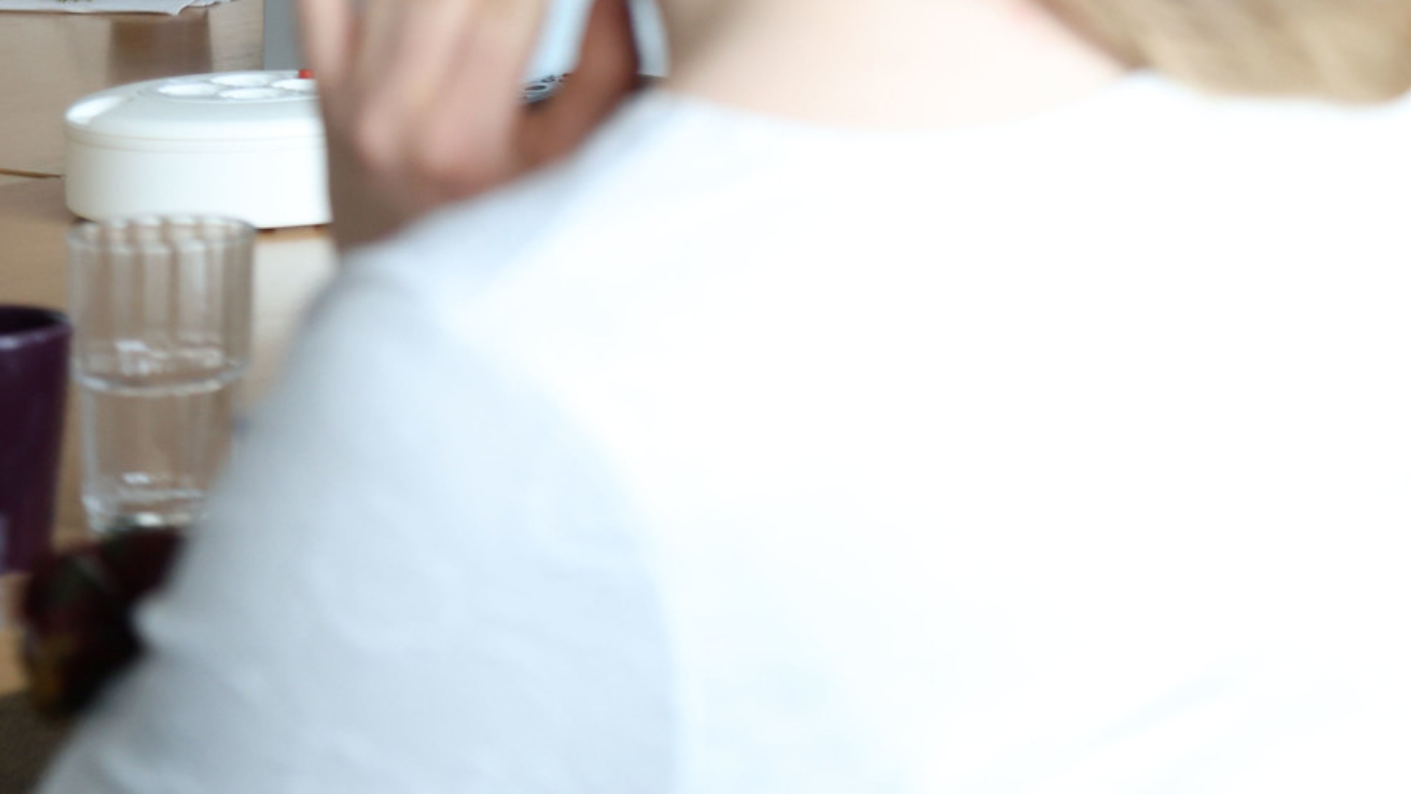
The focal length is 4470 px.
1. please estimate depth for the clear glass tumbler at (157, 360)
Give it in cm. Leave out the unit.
170.0
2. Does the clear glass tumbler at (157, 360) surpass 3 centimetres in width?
Yes.
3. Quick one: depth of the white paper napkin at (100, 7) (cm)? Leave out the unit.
275.0
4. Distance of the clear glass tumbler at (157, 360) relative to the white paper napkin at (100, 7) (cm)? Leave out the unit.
108.9
